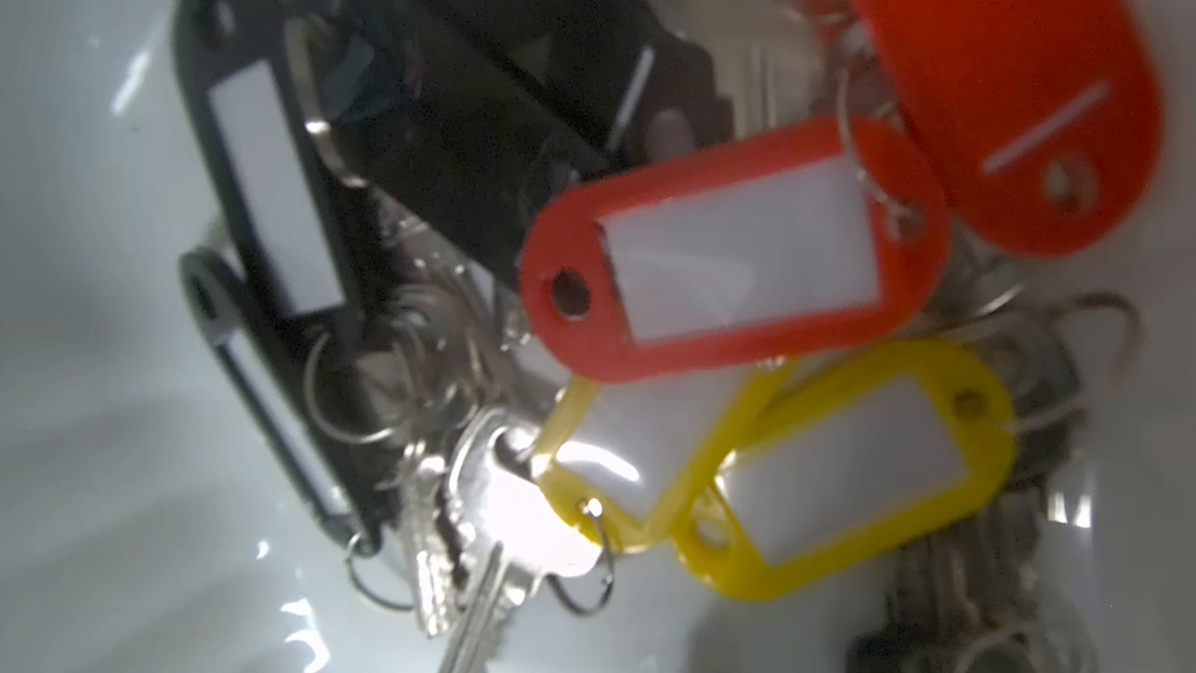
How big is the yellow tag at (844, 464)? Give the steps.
Actual size ≈ 4.6 cm
Opposite edges: (672, 540), (1007, 393)
Apparent size = √((1007 - 672)² + (540 - 393)²) = 366 px
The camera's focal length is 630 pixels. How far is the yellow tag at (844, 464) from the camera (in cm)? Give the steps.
Distance from the camera = focal length × actual size / apparent size = 630 × 4.6 / 366 = 7.9 cm
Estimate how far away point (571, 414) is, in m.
0.083
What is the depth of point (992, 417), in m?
0.074
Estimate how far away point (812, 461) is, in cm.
8.1
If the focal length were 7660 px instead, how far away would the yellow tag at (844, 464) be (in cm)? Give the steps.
Distance from the camera = focal length × actual size / apparent size = 7660 × 4.6 / 366 = 96.3 cm
